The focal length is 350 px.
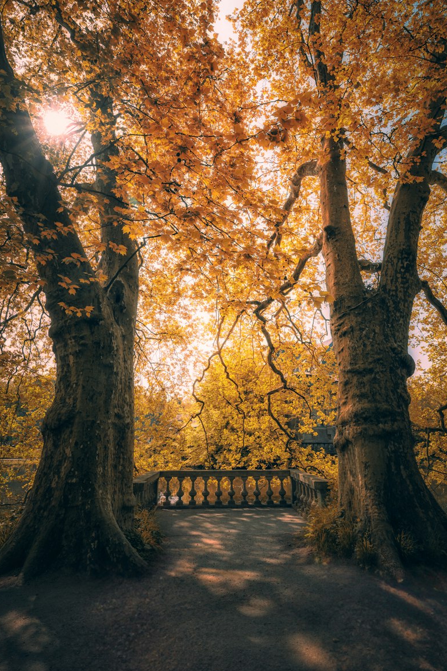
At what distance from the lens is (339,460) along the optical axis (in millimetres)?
5547

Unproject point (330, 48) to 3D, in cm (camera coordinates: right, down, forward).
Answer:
(196, -525, 594)

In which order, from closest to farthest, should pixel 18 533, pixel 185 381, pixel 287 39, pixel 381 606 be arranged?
pixel 381 606, pixel 18 533, pixel 287 39, pixel 185 381

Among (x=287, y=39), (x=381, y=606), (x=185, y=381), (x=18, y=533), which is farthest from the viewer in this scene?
(x=185, y=381)

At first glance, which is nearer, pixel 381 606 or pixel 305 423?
pixel 381 606

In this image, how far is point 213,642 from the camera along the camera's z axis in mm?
3316

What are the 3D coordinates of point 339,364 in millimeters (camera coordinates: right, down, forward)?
(1928, 457, 5767)

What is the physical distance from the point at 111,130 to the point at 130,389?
5.02m

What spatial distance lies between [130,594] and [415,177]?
663 centimetres

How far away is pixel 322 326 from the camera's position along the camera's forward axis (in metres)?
8.25

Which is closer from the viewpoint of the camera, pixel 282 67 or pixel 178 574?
pixel 178 574

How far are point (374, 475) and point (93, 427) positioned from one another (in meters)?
3.87

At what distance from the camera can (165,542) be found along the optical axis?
621cm

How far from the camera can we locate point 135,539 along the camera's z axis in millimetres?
5366

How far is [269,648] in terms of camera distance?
10.5 ft

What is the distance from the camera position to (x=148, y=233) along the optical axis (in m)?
5.24

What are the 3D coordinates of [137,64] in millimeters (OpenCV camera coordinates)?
(-1310, -4142, 5080)

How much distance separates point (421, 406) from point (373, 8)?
54.9 ft

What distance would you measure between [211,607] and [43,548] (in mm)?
2051

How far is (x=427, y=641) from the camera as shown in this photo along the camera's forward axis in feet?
10.5

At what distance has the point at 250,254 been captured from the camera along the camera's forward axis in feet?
13.4

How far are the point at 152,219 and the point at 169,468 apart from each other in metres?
13.9

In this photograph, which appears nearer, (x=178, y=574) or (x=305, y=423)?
(x=178, y=574)
